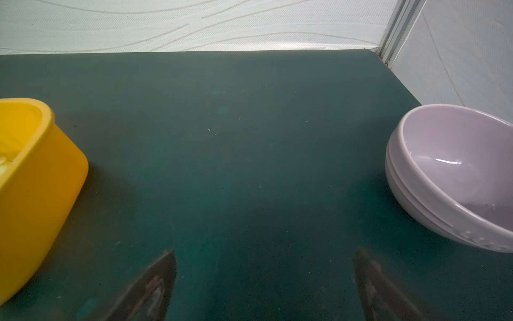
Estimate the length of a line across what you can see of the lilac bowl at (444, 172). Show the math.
Real span ≈ 11.3 cm
Opposite edges: (449, 104), (449, 238)
Span in pixels = 238 − 104 = 134 px
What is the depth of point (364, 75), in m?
0.338
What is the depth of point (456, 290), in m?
0.144
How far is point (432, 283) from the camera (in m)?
0.147
